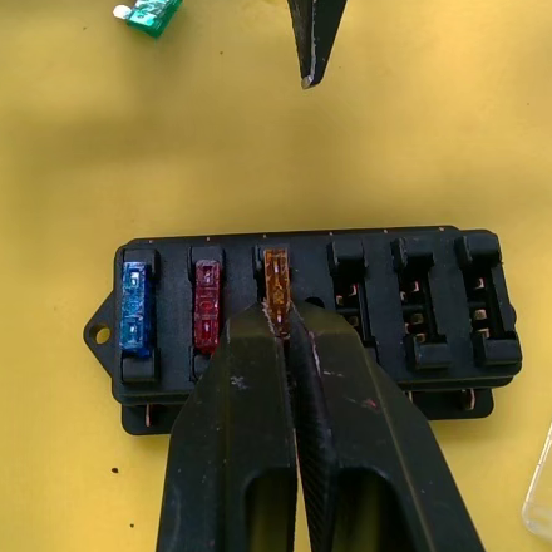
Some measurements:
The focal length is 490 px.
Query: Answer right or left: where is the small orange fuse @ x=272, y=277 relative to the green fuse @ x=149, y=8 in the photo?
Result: right
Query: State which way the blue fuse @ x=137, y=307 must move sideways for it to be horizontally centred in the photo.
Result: right
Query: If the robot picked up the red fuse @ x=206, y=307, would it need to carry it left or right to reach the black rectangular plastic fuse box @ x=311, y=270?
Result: right
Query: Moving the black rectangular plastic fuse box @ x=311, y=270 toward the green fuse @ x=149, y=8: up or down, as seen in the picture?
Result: up
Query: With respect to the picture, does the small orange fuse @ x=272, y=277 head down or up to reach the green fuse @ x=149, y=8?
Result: up
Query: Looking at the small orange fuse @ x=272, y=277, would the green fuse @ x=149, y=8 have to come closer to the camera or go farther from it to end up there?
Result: closer
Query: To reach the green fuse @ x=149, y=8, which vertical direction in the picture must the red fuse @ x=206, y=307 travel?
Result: up
